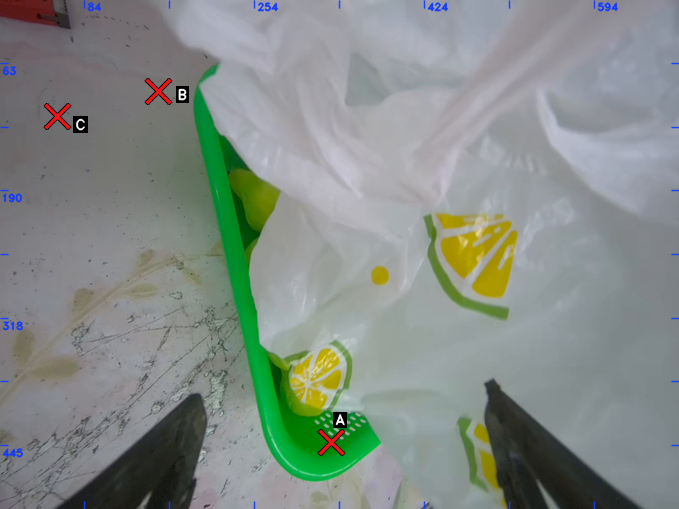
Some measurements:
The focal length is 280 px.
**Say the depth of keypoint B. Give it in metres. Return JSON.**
{"answer_m": 0.322}

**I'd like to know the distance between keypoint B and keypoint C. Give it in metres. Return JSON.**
{"answer_m": 0.095}

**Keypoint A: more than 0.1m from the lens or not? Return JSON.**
{"answer": true}

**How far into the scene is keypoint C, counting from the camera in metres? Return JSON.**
{"answer_m": 0.269}

